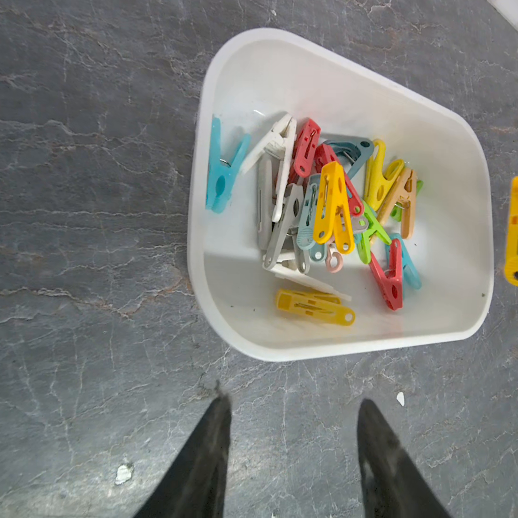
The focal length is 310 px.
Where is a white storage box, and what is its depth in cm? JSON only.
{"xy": [272, 73], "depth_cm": 19.2}
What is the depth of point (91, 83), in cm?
17.8
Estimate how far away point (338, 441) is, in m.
0.243
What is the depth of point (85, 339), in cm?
16.6
